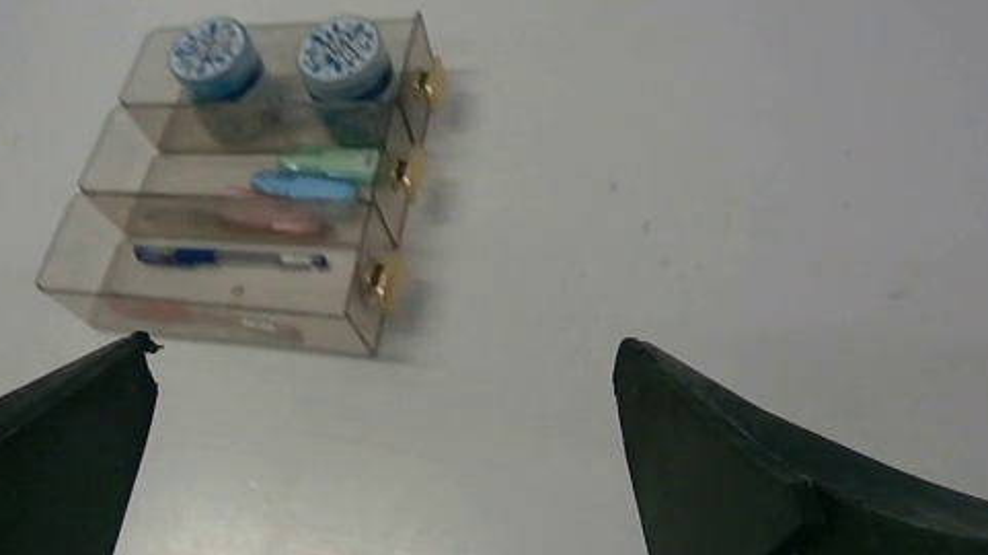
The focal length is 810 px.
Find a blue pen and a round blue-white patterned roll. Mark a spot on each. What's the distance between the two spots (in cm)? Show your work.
Blue pen: pixel (155, 255), depth ≈ 59.2 cm
Round blue-white patterned roll: pixel (342, 56), depth ≈ 56.0 cm
Offset across the image ≈ 19.7 cm
Depth offset = 59.2 − 56.0 = 3.2 cm
Distance = √(offset across the image² + depth offset²) = √(19.7² + 3.2²) = 20.0 cm
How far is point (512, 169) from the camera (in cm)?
56.6
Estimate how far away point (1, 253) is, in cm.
63.4
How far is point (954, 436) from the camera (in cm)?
41.9
